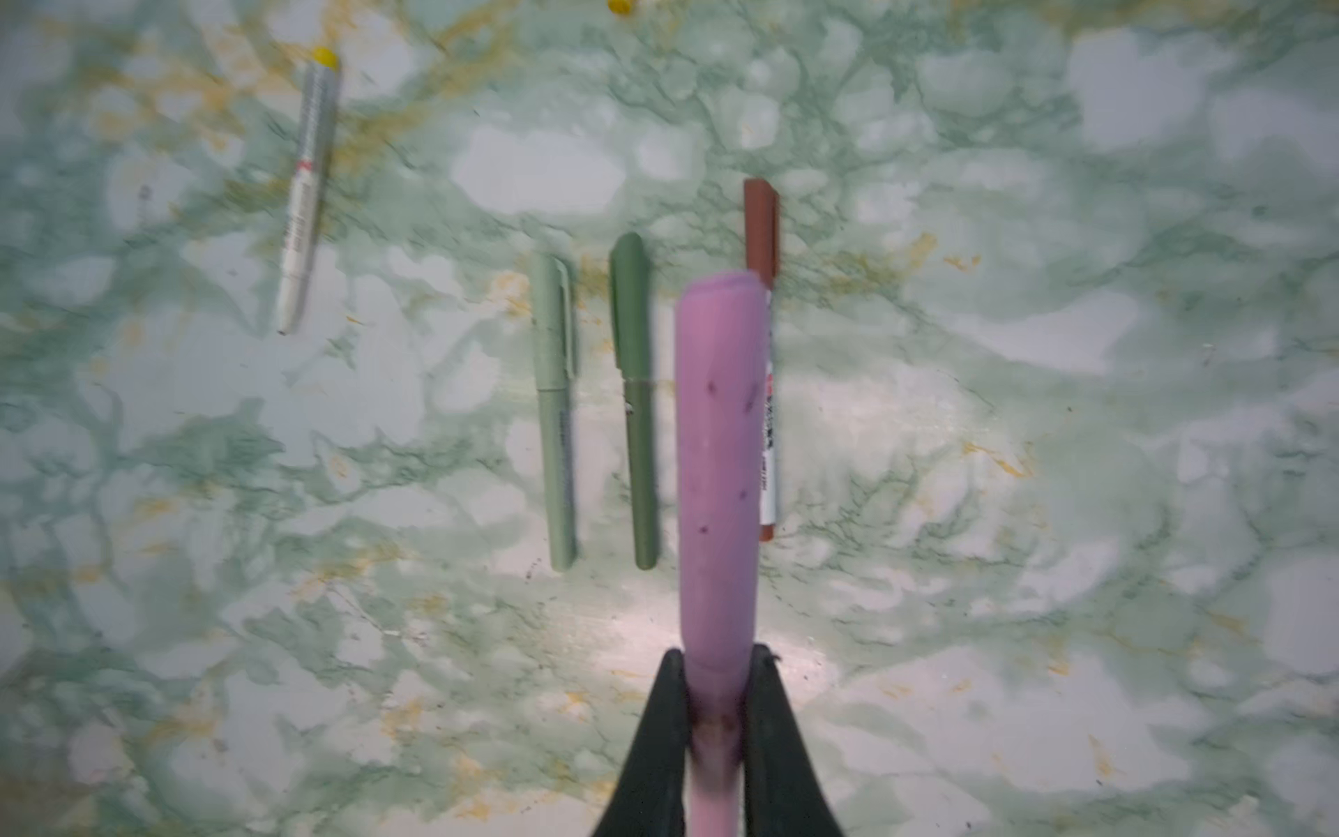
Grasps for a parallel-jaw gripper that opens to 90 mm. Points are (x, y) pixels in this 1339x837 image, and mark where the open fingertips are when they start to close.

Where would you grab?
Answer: [[606, 407], [676, 404]]

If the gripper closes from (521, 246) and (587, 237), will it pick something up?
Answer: No

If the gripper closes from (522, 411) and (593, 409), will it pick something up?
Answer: Yes

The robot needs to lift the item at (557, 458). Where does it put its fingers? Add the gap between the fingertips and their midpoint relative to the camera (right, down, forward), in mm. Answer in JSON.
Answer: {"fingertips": [[525, 414], [589, 415]], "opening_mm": 32, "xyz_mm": [-70, 4, 218]}

